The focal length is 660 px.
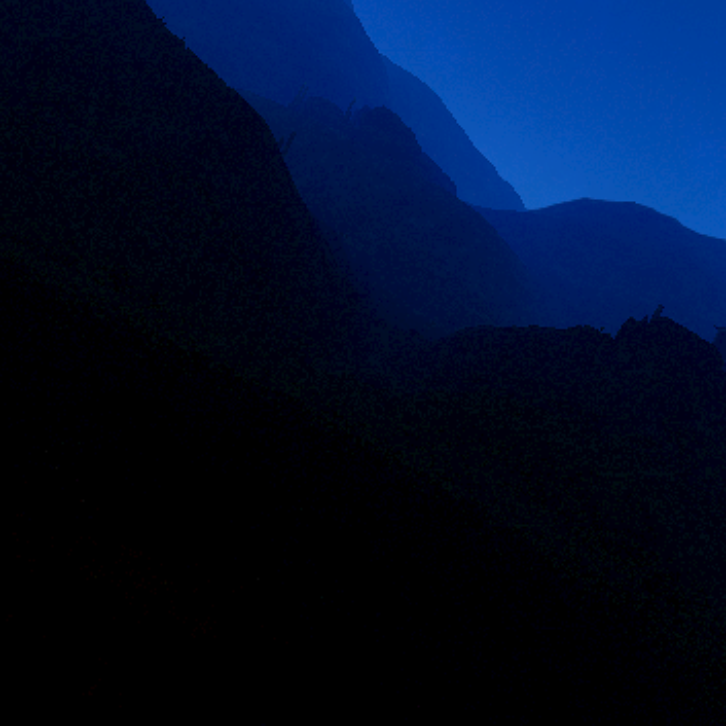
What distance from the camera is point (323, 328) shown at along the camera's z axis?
2920 cm

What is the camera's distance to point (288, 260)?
2891 cm

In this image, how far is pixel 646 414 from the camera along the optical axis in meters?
25.8

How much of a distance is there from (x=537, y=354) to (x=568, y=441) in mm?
9418

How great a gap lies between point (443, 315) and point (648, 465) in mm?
33004

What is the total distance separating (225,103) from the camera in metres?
28.4

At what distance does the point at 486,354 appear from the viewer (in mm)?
31122

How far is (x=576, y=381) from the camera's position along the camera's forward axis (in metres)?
28.0

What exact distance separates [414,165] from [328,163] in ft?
36.6

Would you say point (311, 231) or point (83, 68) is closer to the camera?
point (83, 68)

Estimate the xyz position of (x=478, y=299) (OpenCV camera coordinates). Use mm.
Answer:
(10438, -6047, 60591)

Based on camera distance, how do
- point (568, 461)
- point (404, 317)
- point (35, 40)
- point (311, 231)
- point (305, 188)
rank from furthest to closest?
point (305, 188) → point (404, 317) → point (311, 231) → point (35, 40) → point (568, 461)

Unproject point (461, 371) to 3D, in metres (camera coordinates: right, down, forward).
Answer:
(4.30, 0.23, 29.60)

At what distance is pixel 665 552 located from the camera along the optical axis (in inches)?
766

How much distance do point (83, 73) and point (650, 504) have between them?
25413 mm

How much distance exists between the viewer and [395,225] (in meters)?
59.7

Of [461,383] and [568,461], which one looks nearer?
[568,461]

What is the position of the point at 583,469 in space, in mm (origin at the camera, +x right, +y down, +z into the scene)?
(6363, 2996, 20129)

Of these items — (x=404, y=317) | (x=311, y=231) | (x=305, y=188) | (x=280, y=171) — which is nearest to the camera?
(x=280, y=171)

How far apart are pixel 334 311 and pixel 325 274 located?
8.44ft

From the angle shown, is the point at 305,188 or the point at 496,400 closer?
the point at 496,400

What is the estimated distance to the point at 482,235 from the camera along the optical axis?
64.8 meters

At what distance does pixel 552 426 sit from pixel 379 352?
14.2 meters
